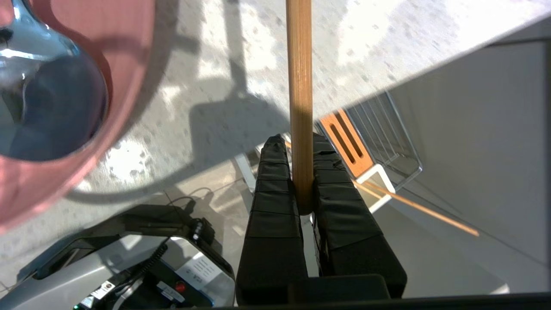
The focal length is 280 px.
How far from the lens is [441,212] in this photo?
0.547 meters

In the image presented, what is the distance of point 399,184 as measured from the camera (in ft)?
2.029
